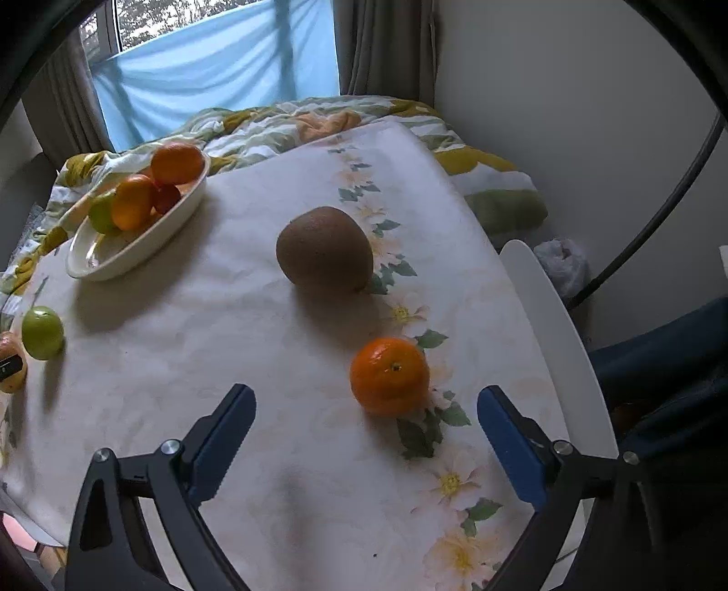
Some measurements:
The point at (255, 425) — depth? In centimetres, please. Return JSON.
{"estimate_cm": 13.0}

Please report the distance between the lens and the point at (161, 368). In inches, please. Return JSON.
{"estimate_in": 5.7}

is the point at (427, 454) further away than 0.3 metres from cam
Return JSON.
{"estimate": false}

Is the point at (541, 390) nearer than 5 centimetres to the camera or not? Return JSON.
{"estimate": false}

